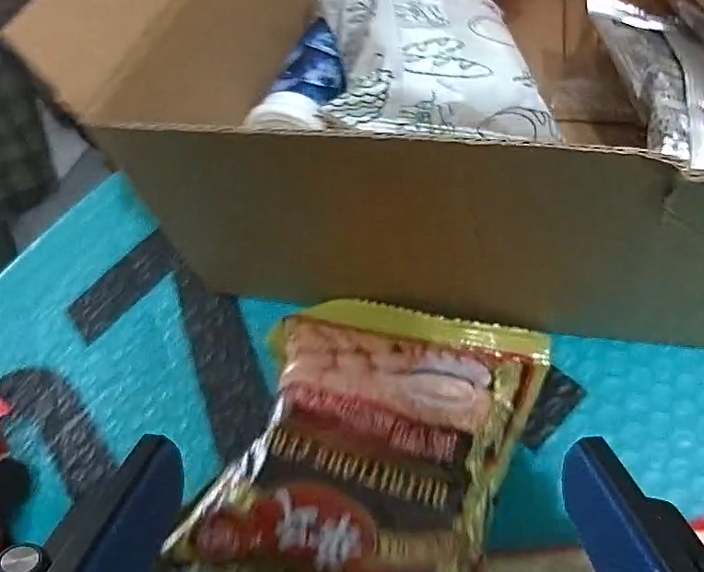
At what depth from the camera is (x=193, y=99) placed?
183mm

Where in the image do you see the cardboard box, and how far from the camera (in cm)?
(570,246), 11.9 cm

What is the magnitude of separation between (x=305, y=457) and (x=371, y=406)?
0.066 feet

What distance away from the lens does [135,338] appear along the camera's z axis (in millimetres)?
206

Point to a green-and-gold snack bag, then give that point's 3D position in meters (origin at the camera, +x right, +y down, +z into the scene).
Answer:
(377, 476), at (0.005, 0.041, 0.119)

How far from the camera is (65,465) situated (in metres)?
0.182

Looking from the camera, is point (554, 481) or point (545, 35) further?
point (545, 35)

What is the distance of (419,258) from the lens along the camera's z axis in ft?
0.473

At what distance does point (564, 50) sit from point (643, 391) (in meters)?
0.160

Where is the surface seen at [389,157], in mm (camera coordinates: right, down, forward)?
(7, -25, 108)

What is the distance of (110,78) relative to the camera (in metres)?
0.146

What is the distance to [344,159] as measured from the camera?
0.372 ft

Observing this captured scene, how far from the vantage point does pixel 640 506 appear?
82mm

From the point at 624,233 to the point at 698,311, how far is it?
44 millimetres

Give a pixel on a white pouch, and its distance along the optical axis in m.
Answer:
(432, 62), 0.175 m

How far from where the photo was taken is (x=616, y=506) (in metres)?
0.084

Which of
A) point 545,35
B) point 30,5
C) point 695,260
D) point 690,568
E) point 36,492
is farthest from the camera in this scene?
point 545,35

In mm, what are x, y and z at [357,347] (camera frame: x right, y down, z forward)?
(2, 16, 149)

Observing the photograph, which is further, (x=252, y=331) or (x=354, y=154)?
(x=252, y=331)

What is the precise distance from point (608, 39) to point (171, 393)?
198 millimetres
